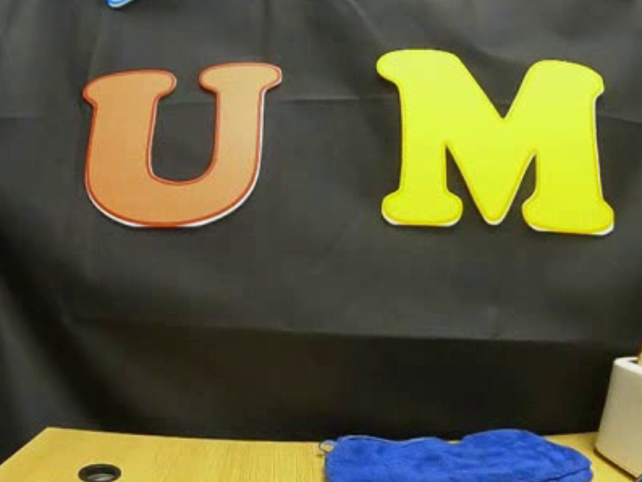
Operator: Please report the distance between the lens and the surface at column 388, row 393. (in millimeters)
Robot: Depth: 658 mm.
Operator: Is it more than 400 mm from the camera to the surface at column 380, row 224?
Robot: Yes
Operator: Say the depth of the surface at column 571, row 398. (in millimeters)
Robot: 661 mm, roughly.
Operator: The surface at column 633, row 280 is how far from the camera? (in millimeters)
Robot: Depth: 658 mm.
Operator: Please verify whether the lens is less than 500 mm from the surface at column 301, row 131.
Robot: No
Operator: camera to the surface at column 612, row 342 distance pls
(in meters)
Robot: I'd estimate 0.653 m.
